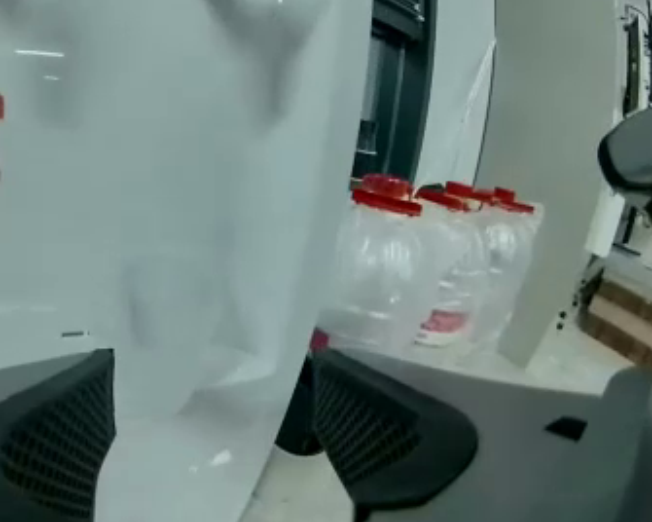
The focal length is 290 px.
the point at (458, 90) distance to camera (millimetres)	1028
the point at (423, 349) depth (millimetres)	733
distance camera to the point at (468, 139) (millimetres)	1039
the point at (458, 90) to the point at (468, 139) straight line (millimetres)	189
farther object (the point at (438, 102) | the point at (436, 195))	point at (438, 102)
